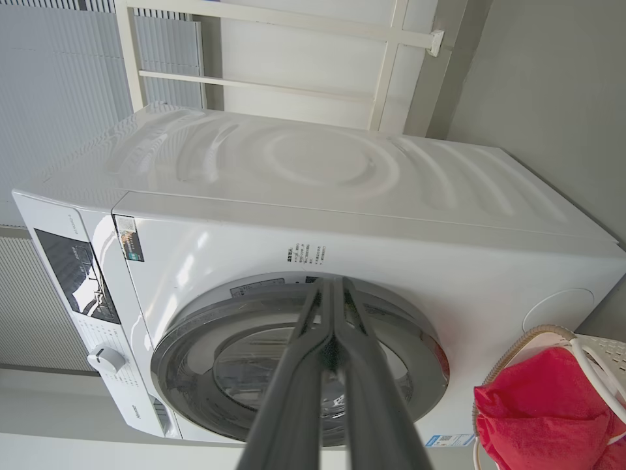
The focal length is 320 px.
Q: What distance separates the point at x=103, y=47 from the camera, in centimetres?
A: 125.7 centimetres
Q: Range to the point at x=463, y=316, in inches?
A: 19.1 inches
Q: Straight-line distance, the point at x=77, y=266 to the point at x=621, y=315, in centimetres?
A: 81.0 centimetres
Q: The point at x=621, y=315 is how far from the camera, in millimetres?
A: 463 millimetres
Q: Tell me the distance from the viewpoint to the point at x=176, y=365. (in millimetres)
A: 494 millimetres
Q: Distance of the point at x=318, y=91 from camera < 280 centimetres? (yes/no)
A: yes
